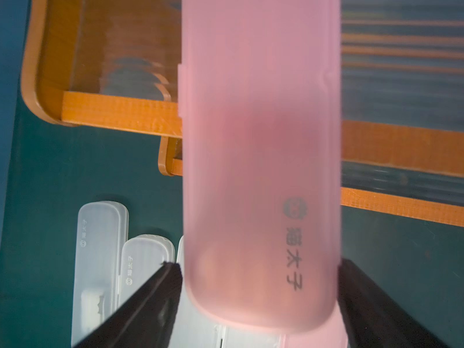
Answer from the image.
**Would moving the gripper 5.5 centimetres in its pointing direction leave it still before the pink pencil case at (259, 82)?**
nope

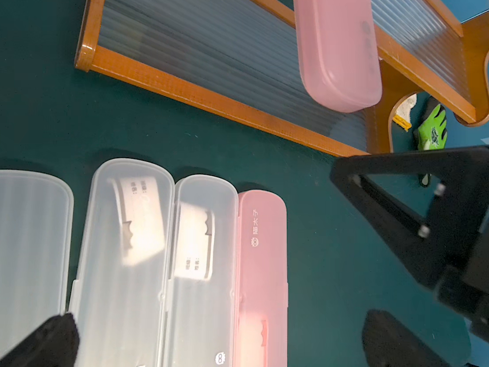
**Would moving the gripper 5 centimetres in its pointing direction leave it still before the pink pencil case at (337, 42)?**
yep

